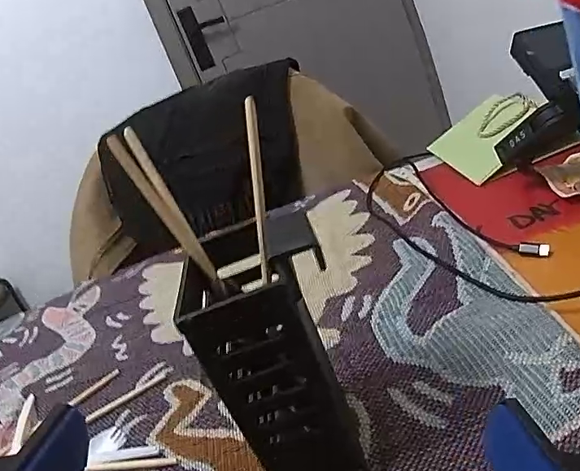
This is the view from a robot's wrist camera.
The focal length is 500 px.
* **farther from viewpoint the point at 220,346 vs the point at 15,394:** The point at 15,394.
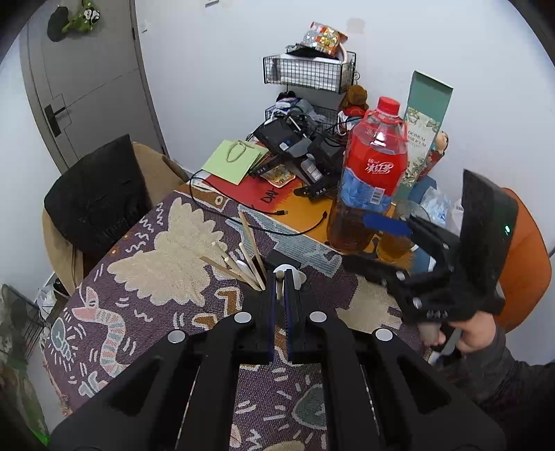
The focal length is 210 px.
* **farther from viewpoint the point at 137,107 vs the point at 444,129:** The point at 137,107.
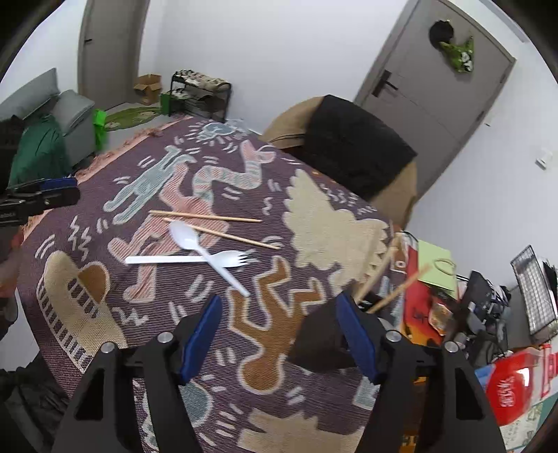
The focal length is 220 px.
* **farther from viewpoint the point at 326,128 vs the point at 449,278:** The point at 326,128.
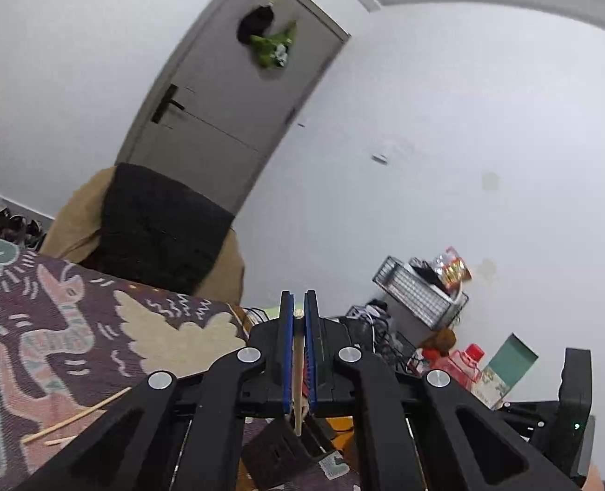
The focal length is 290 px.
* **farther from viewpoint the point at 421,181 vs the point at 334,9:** The point at 334,9.
